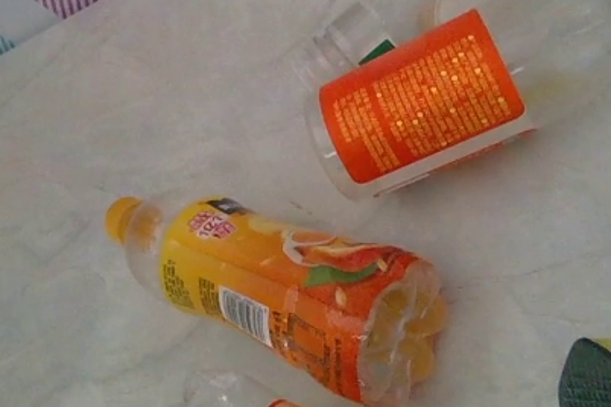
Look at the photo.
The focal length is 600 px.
[request] How far must the jaws travel forward to reach the level of the orange-label bottle at pixel (440, 97), in meters?
[reply] 0.155
[request] In order to align with the orange-label bottle at pixel (440, 97), should the arm translate left or right?
[reply] right
